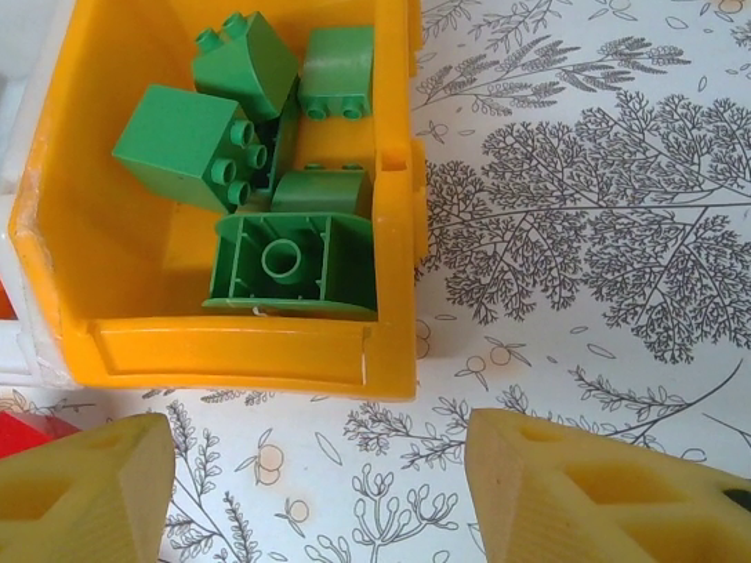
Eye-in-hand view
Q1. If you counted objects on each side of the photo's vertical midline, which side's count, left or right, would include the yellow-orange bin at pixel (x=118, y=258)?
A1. Left.

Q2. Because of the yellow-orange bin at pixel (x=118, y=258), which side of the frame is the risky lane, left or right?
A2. Left.

